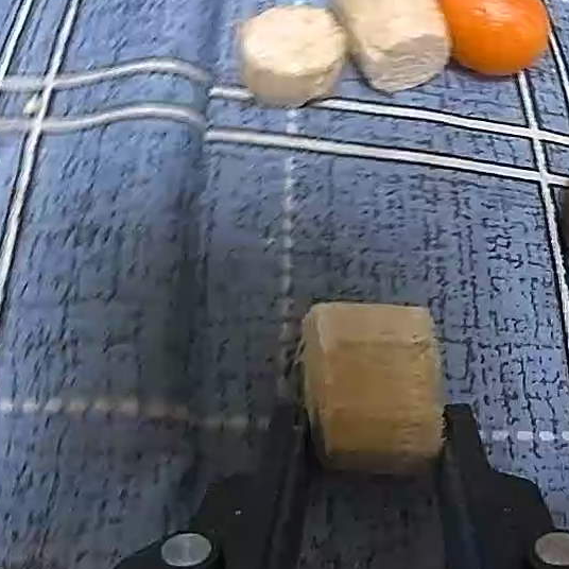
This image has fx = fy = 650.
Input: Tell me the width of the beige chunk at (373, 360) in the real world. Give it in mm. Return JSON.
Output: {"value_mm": 24}
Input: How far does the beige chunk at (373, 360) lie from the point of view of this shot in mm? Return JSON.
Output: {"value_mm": 111}
